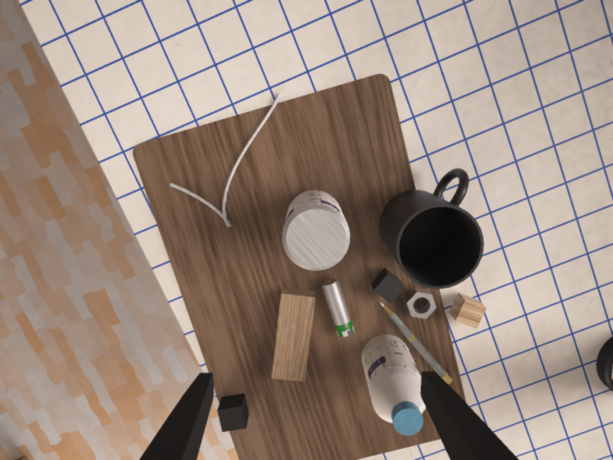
Checking: how far is the battery at pixel [338, 307] from my camera right now?
[A] 0.37 m [B] 0.58 m
Answer:
[B]
How far from the camera would you say the cube at pixel [387, 285] is?
[A] 0.57 m [B] 0.87 m
Answer:
[A]
distance from the mug at pixel [432, 234] to the battery at pixel [338, 307]?
[A] 0.09 m [B] 0.06 m [C] 0.14 m
Answer:
[C]
i need the depth for the nut at pixel [423, 310]
[A] 2.03 m [B] 0.60 m [C] 3.75 m [D] 1.10 m
Answer:
[B]
